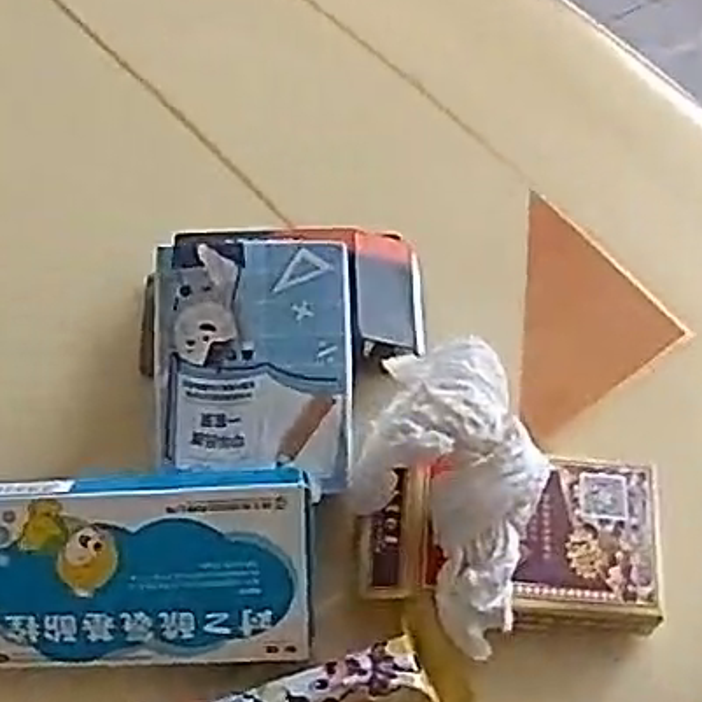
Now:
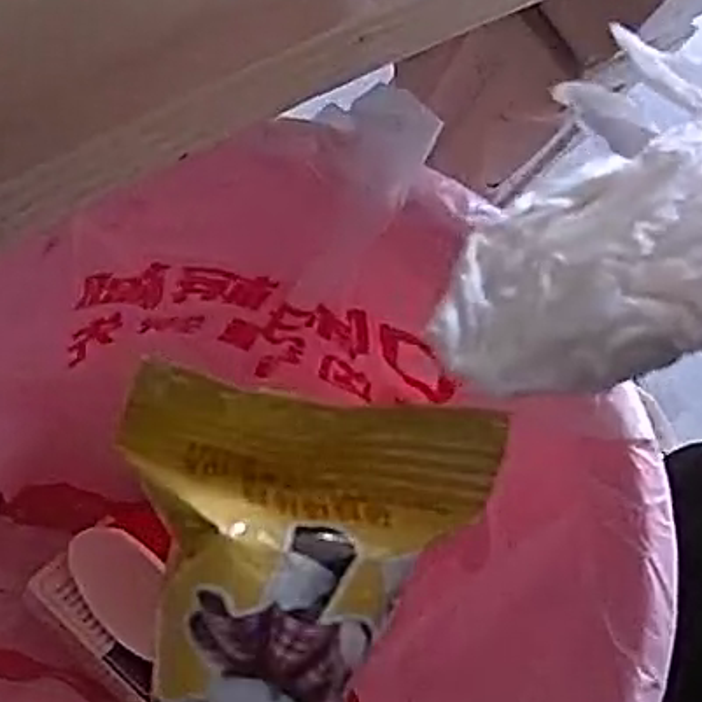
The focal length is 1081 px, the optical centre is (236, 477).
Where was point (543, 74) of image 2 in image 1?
out of view
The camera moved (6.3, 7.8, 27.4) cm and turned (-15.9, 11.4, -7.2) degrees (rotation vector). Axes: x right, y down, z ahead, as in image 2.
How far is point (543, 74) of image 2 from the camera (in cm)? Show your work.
Match in image 1: out of view, so can't triangulate
Depth by eye ~ 33.1 cm
